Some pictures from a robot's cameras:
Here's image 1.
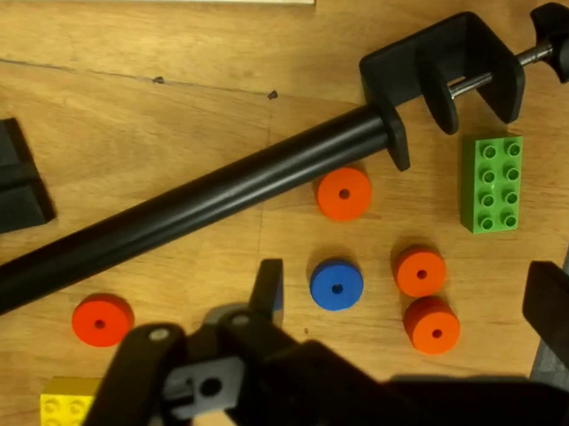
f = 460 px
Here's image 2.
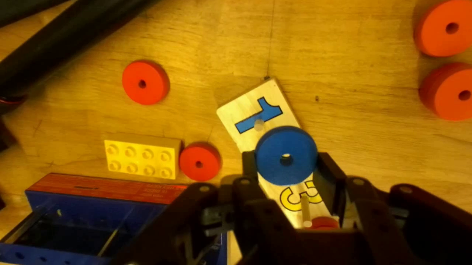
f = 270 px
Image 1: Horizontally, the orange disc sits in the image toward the right.
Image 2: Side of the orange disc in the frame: left.
